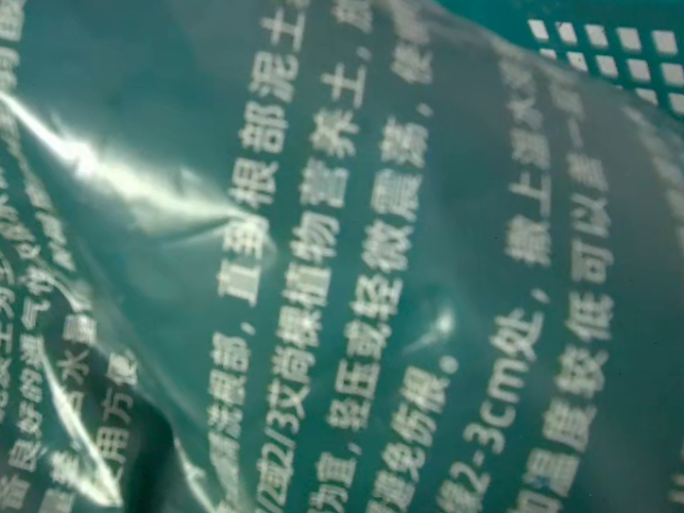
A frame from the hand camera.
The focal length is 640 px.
1. i need the depth for point x=146, y=228
Use a full sentence.
The distance from the camera to point x=146, y=228 comes out to 2.9 inches.
2. Could you estimate how much farther point x=53, y=479 is from the camera than point x=339, y=211? Use a full sentence.
Along the viewing axis, point x=53, y=479 lies beyond point x=339, y=211 by 0.8 inches.
3. dist point x=339, y=211 to point x=581, y=42? Tell me briefly.
The distance of point x=339, y=211 from point x=581, y=42 is about 7.2 inches.
4. What depth does the camera see point x=332, y=224 at? Use a full sentence.
As far as I can tell, point x=332, y=224 is 2.9 inches from the camera.
